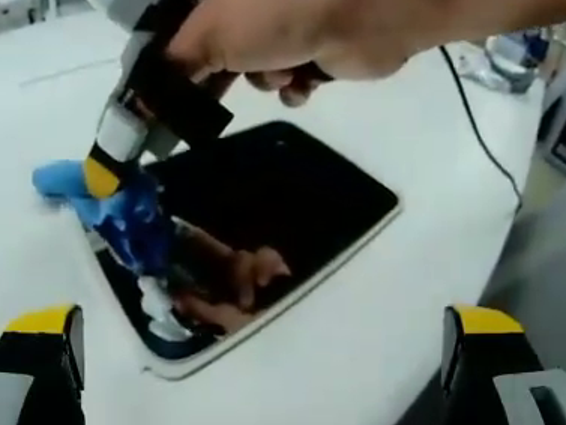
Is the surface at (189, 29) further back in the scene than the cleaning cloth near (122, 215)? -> Nope.
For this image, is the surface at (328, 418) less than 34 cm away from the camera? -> Yep.
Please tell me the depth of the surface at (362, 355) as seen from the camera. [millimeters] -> 170 mm.
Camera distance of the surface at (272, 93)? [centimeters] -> 38.8 cm.
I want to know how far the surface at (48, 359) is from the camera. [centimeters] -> 6.6 cm.
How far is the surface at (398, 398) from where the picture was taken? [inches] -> 6.0 in.
